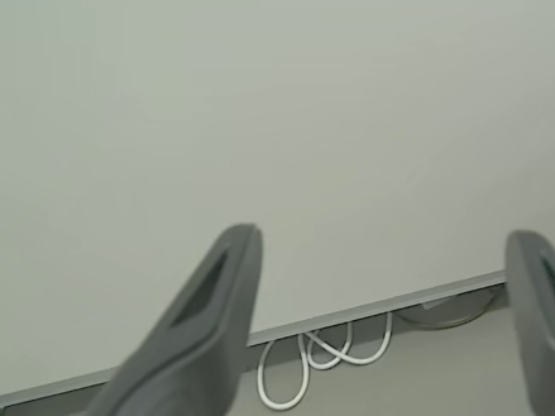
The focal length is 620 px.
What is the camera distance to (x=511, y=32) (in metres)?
0.611

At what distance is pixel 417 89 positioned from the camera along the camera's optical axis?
653 millimetres

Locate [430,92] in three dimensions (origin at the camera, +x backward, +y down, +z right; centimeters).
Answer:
(-65.3, -12.6, 16.4)

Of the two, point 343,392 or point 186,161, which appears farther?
point 343,392

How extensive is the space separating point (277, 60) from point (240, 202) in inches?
7.04

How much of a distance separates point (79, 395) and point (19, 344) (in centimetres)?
16.7

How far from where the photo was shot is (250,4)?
0.632 m

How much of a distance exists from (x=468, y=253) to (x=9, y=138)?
1.789 ft

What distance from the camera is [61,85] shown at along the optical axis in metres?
0.700

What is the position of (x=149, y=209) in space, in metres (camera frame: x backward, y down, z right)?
(-0.766, 0.001, -0.147)

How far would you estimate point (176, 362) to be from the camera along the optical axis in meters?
0.080

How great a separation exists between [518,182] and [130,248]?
18.76 inches

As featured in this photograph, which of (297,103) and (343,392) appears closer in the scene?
(297,103)

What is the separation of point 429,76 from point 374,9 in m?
0.091

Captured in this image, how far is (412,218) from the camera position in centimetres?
73.2

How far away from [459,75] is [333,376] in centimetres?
43.6

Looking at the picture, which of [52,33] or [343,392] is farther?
[343,392]

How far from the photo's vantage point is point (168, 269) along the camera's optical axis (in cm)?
80.5

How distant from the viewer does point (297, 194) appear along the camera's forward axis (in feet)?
2.406

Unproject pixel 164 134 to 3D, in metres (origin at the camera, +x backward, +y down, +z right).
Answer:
(-0.715, -0.082, -0.121)

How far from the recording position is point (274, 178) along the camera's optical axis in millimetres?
726
